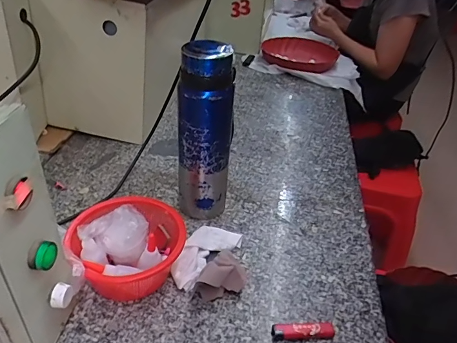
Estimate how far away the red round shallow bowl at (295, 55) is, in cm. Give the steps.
Edges: (261, 46), (337, 59)
Real size ≈ 24.0 cm
Size in pixels = √((337 − 261)² + (59 − 46)²) = 77 px
Focal length ≈ 390 px
Depth = focal length × real size / size in pixels = 390 × 24.0 / 77 = 121.6 cm
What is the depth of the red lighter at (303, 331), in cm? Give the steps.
Edges: (271, 332), (335, 330)
Real size ≈ 7.9 cm
Size in pixels = √((335 − 271)² + (332 − 330)²) = 64 px
Depth = focal length × real size / size in pixels = 390 × 7.9 / 64 = 48.1 cm
